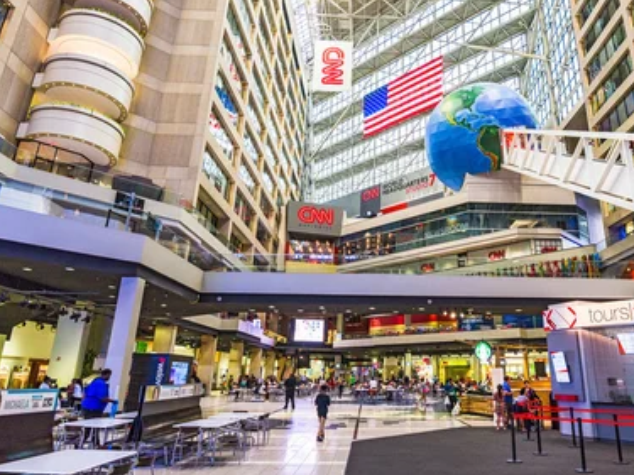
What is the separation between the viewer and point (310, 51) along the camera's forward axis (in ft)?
220

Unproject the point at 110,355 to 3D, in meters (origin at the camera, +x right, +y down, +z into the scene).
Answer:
(-6.25, 3.63, 16.69)

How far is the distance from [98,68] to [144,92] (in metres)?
3.92

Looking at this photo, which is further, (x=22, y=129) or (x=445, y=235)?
(x=445, y=235)

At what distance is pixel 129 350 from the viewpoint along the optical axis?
54.8 ft

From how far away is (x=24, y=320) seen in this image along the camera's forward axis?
2616 cm

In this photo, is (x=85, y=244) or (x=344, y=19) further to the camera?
(x=344, y=19)

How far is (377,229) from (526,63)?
2585 cm

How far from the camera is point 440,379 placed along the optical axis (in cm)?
4766

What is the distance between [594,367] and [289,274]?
13243 millimetres

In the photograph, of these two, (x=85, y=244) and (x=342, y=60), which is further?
(x=342, y=60)

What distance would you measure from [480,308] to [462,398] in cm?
447

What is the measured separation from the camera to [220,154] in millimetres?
31896

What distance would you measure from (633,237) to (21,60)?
3182 centimetres

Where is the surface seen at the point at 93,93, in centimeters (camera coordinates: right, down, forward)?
(-1045, -693, 2514)

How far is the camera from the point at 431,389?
37.6m

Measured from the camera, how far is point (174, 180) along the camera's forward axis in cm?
2792

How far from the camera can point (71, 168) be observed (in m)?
24.3

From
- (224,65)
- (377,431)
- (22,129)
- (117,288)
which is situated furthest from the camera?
(224,65)

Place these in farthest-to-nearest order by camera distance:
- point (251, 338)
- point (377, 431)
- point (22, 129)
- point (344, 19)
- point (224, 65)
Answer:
point (344, 19) > point (251, 338) > point (224, 65) > point (22, 129) > point (377, 431)

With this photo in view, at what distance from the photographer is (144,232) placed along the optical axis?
17482mm

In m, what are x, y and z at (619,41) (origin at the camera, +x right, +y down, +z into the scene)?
(19.24, -12.51, 28.33)

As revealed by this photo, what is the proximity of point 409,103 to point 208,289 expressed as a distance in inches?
675
